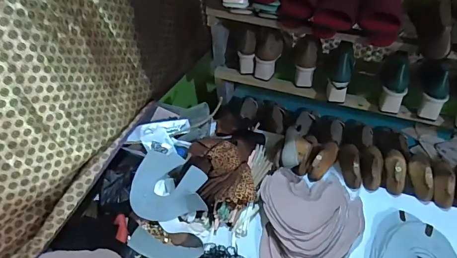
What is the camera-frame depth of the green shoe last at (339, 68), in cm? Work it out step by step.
Opposite edges: (345, 41), (336, 102)
Physical size across the view ≈ 15.7 cm
Size in the image = √((345 - 336)² + (102 - 41)²) = 62 px
Focal length ≈ 340 px
Distance = focal length · physical size / size in the image = 340 · 15.7 / 62 = 86.1 cm
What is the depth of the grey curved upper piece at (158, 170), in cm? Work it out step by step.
Opposite edges: (132, 179), (207, 179)
Physical size across the view ≈ 18.3 cm
Size in the image = 207 - 132 = 75 px
Distance = focal length · physical size / size in the image = 340 · 18.3 / 75 = 83.0 cm
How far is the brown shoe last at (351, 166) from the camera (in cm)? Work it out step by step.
Opposite edges: (347, 144), (351, 188)
Physical size across the view ≈ 11.5 cm
Size in the image = √((351 - 347)² + (188 - 144)²) = 44 px
Distance = focal length · physical size / size in the image = 340 · 11.5 / 44 = 88.9 cm
